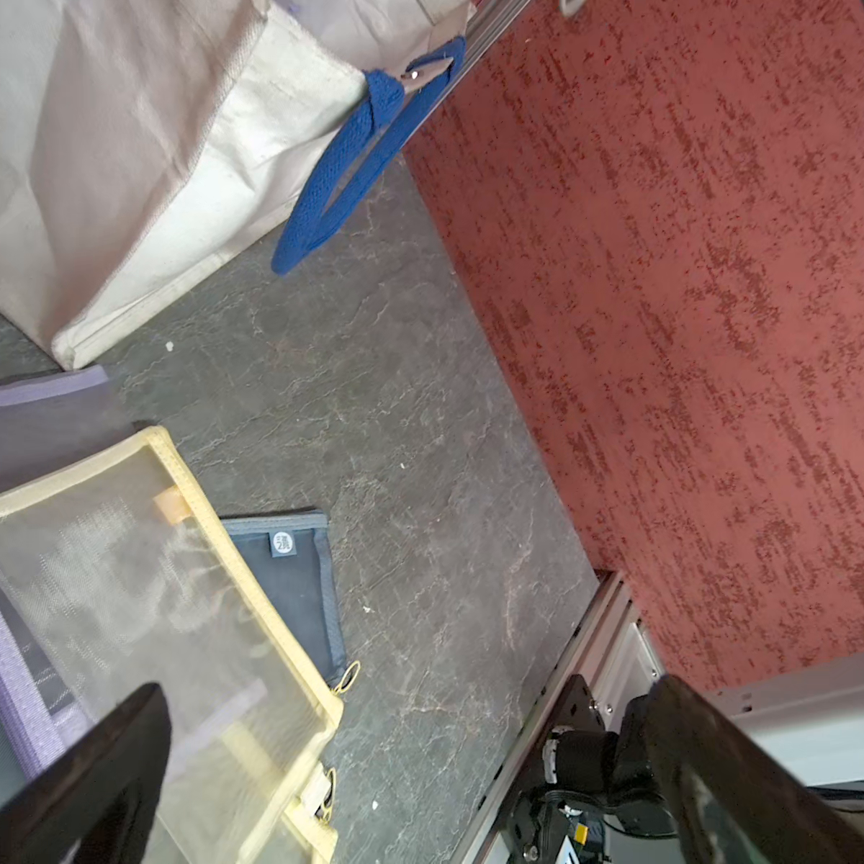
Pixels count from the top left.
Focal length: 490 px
- Sideways move to line up with the bag at pixel x=86, y=142, please.
(A) left: 15.1 centimeters
(B) right: 15.1 centimeters
- A
- The bag at pixel x=86, y=142 relative to the end effector axis, up/down, as seen from the wrist camera?
(A) up: 9.8 centimeters
(B) down: 9.8 centimeters
- A
- If the hand keeps moving straight where it points, how far until the fingertips are level with the bag at pixel x=86, y=142?
(A) 30.1 centimeters
(B) 46.1 centimeters
(C) 19.7 centimeters
- C
